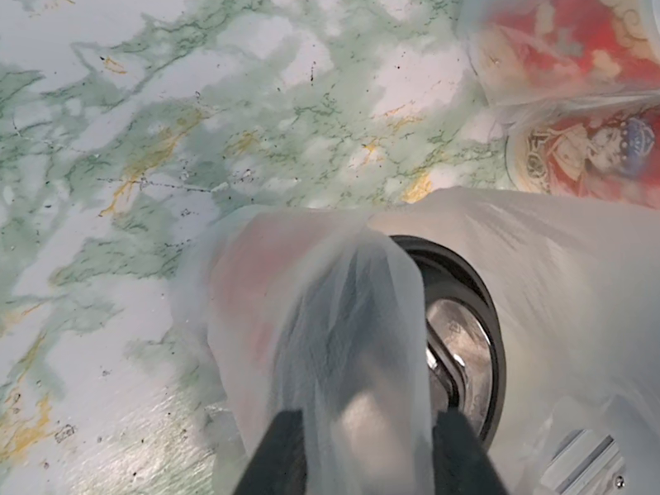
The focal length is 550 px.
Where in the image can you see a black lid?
(462, 341)

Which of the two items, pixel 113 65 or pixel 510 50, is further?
pixel 510 50

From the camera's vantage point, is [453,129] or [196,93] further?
[453,129]

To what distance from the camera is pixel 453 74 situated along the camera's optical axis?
15.70 inches

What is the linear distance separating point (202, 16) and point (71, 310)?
16.8 centimetres

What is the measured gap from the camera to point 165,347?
33.7cm

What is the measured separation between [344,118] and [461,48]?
113mm

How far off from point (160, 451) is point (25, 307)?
0.11 meters

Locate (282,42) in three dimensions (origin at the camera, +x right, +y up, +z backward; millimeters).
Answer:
(-29, 122, -337)

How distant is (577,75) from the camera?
32.0cm

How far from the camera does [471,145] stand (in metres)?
0.42

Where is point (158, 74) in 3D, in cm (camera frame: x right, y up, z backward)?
(-9.7, 9.3, -30.8)

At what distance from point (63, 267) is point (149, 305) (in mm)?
50

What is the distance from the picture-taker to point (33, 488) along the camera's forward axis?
1.049 ft

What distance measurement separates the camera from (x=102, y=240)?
1.025 ft

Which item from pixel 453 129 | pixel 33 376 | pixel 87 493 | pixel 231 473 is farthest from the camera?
pixel 453 129

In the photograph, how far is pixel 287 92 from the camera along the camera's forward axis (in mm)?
344

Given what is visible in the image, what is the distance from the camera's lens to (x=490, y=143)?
424 millimetres
